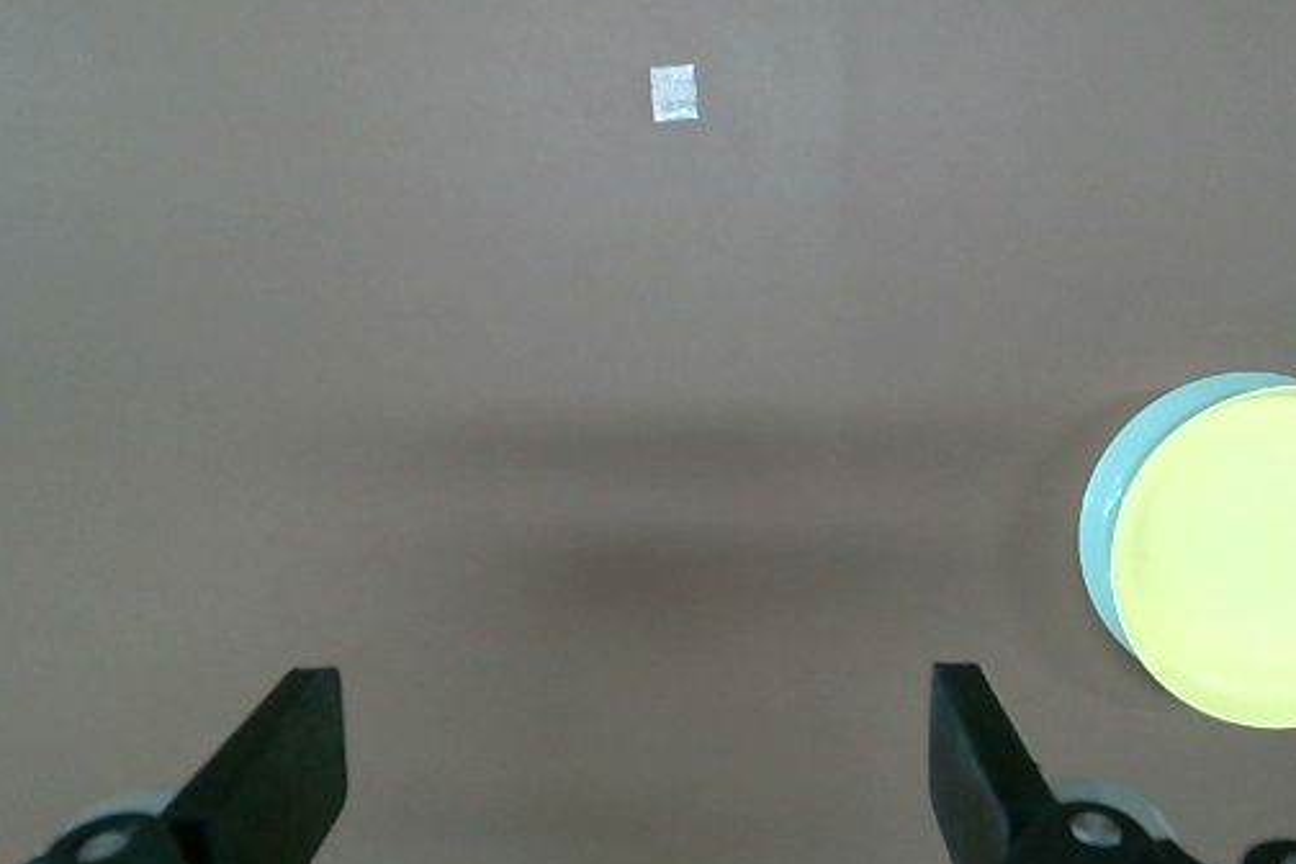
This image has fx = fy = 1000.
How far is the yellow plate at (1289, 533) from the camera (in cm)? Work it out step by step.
True span ≈ 18.4 cm
Opposite edges: (1287, 387), (1287, 726)
Span in pixels = 726 - 387 = 339 px
Distance from the camera = focal length × true span / span in pixels = 1000 × 18.4 / 339 = 54.3 cm
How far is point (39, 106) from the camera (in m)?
0.548
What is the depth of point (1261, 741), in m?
0.564
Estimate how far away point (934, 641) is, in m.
0.562
